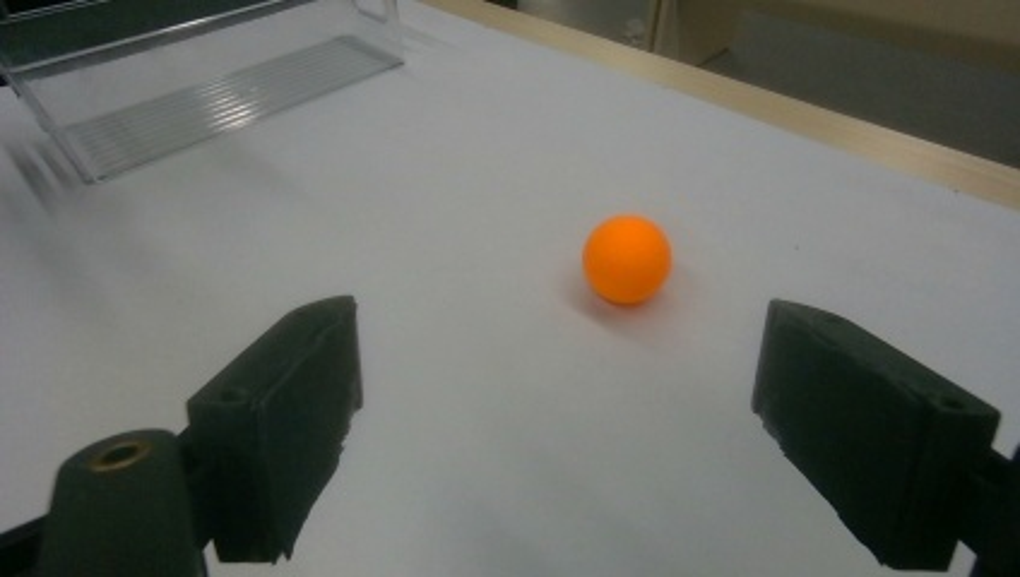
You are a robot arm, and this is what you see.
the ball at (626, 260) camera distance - 9.0 inches
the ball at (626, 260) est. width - 1.5 inches
